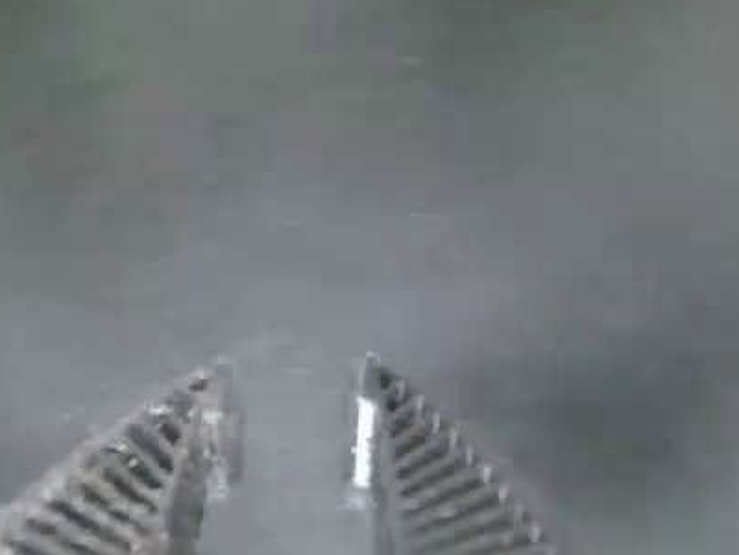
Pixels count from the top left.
> Distance from point column 10, row 152 to point column 307, row 531 (mm)? No need to be exact. Digits only.
123
> Can you tell how far point column 540, row 550 is from the camera (mm)? No need to be exact. Digits only.
96
> From where this photo was taken, how far away is point column 715, row 324 (mm)? No need to be exact. Digits only.
228
> Give me the range from the camera to point column 307, row 531. [mm] No need to be exact. Digits only.
226
